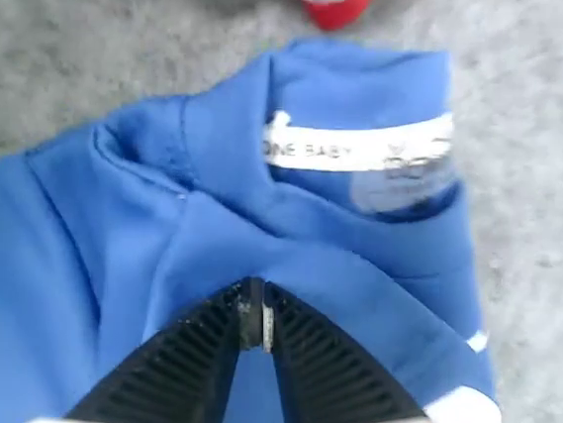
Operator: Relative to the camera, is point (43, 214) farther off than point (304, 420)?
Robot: Yes
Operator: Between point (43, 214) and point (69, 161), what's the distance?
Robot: About 1.5 cm
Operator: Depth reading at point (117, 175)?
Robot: About 11.4 cm
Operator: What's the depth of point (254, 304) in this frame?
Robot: About 12.0 cm
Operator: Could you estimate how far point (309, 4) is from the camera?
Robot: About 12.0 cm
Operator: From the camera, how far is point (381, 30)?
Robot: About 13.1 cm
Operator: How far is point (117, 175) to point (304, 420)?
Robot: About 7.3 cm
